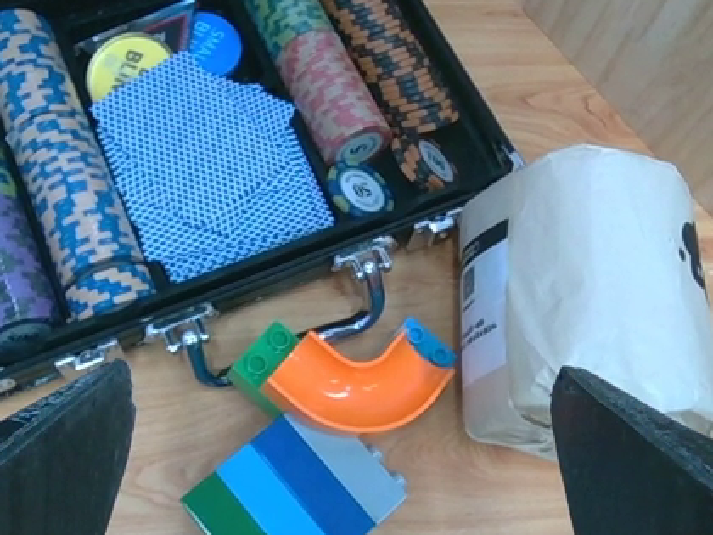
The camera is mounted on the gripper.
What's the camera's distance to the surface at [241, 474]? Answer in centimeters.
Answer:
31.5 cm.
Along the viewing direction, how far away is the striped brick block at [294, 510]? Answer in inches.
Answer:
12.3 in.
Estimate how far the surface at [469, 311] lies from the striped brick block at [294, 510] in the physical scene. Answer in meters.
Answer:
0.117 m.
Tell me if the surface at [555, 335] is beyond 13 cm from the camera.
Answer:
Yep.
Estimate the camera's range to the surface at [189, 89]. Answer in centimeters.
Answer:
39.4 cm.
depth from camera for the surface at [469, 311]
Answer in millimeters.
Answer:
335 mm.
